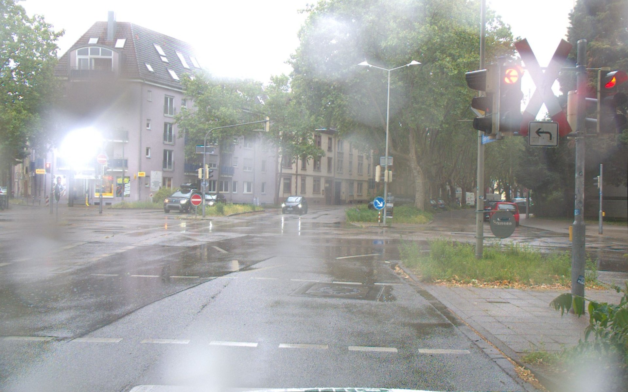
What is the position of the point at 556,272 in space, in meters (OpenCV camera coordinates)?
(4.40, 1.41, 9.77)

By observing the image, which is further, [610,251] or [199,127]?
[199,127]

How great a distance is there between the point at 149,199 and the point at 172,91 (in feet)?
37.2

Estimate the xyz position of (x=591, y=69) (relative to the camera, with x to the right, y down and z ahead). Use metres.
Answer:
(3.59, -1.56, 6.96)

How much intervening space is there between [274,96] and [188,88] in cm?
1094

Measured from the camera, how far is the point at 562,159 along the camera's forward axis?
40479 millimetres

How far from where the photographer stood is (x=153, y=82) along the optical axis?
176 feet

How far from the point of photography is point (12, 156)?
187 ft

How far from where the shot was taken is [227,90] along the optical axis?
5331 cm

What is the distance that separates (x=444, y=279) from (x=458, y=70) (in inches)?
146

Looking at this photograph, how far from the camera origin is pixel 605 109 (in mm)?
6864

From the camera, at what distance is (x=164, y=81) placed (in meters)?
55.1

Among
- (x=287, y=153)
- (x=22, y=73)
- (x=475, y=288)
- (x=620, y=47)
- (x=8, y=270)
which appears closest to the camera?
(x=620, y=47)

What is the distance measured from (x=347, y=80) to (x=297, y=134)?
31.4 metres

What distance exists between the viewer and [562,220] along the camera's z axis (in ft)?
129

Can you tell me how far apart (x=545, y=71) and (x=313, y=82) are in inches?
1130

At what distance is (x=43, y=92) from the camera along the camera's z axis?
122 ft

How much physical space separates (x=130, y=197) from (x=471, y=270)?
48.1 m

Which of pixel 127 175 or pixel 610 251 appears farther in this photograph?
pixel 127 175

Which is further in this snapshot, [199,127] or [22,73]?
[199,127]

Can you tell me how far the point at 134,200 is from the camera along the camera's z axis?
173ft

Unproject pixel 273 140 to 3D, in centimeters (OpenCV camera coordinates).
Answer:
(-567, -621, 6633)

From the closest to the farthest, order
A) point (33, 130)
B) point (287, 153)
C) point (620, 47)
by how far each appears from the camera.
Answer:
point (620, 47)
point (33, 130)
point (287, 153)
